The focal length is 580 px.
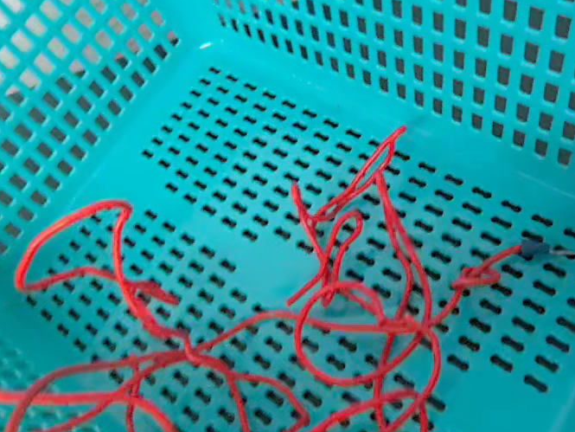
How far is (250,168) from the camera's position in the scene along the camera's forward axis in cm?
33.0

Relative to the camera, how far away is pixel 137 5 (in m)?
0.36

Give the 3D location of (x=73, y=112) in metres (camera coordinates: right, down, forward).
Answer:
(-0.119, -0.053, 0.350)

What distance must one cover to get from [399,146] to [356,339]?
0.329ft

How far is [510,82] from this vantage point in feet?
0.81

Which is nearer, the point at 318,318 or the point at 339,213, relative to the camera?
the point at 318,318

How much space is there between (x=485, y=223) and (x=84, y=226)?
8.82 inches

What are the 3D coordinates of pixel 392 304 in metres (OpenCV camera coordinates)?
(0.049, 0.038, 0.261)

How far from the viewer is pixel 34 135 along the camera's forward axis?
338 millimetres

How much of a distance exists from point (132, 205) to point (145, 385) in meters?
0.11

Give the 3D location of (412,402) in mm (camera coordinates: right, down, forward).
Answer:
(53, 73, 233)

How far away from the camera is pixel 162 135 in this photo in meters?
0.37

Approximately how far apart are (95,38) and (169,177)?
0.08 m

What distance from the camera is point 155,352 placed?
0.29 metres

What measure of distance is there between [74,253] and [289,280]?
0.13 metres

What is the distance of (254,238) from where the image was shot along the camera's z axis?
1.015 ft

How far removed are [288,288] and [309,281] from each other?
12mm

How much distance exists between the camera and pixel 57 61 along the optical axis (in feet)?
1.11

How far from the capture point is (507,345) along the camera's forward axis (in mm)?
236
